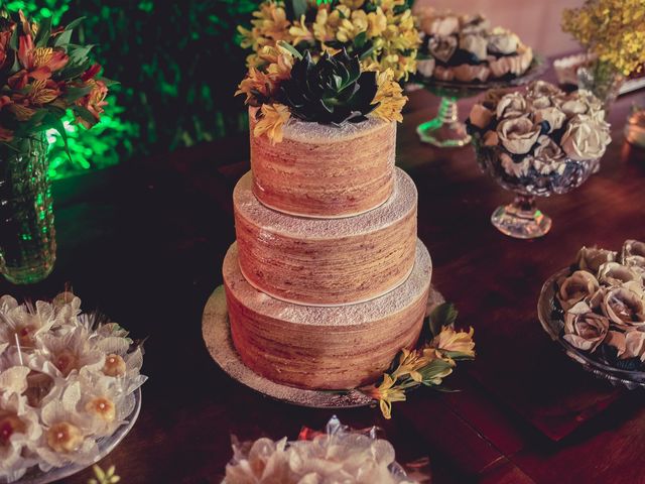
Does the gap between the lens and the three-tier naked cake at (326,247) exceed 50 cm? Yes.
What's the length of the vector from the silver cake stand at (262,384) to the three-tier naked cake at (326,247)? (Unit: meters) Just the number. 0.193
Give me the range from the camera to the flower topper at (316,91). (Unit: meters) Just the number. 1.108
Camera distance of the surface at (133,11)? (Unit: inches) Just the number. 72.0
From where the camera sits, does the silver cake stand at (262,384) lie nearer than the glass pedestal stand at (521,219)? Yes.
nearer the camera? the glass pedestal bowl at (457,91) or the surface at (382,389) surface at (382,389)
